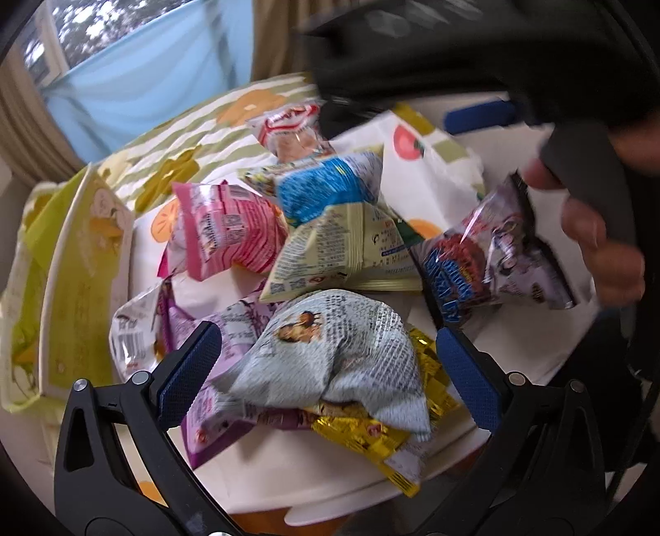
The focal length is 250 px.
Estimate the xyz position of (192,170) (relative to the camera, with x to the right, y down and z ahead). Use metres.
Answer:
(-0.443, -0.269, 0.692)

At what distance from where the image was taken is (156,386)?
0.205 ft

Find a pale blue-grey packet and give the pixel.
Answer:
(330, 355)

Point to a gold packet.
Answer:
(371, 437)

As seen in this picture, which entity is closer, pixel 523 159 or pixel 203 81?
pixel 523 159

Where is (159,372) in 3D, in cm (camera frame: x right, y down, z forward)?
(-6.3, 4.4, 7.0)

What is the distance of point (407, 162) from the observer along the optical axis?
302 millimetres

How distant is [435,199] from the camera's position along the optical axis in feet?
0.88

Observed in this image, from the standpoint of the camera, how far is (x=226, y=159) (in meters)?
0.69

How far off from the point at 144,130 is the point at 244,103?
0.73 metres

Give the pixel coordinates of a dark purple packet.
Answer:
[495,256]

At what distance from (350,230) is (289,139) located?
0.16 meters

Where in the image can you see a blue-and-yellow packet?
(319, 188)

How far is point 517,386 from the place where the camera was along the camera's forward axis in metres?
0.06

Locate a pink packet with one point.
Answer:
(225, 231)

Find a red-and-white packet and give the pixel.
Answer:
[293,132]

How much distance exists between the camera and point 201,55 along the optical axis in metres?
0.89

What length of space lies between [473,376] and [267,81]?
1302 millimetres

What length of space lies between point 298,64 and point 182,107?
69.1cm

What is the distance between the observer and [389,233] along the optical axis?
0.17 m

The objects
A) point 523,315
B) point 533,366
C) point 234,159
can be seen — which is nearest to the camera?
point 533,366

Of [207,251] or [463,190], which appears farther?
[463,190]

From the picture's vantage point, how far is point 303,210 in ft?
0.51
